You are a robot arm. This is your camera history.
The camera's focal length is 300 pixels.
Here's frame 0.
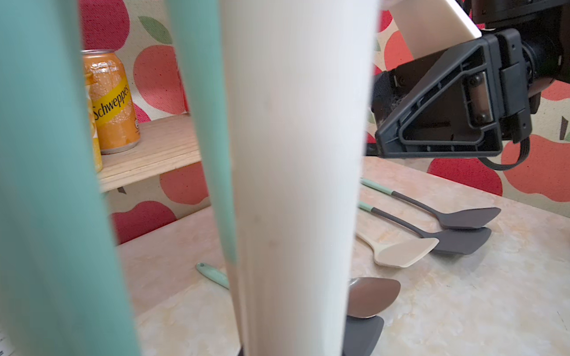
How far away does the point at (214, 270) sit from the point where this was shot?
Approx. 505 mm.
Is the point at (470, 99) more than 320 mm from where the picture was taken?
No.
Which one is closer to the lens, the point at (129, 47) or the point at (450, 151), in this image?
The point at (450, 151).
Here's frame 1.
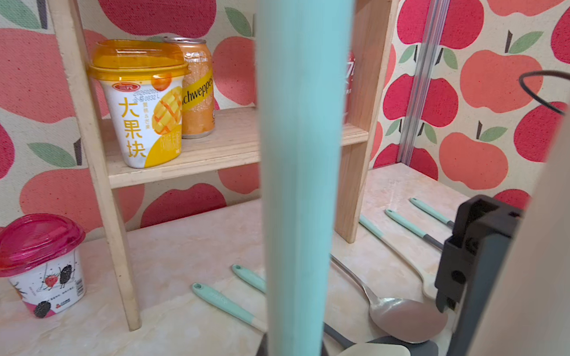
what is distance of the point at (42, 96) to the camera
Approx. 463 mm.
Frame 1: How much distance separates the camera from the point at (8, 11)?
Approx. 411 mm.
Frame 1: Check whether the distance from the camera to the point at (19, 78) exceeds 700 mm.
No.
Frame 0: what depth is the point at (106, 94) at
Approx. 356 mm.
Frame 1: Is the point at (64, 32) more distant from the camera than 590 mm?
No.
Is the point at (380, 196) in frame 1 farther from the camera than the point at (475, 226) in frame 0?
Yes.
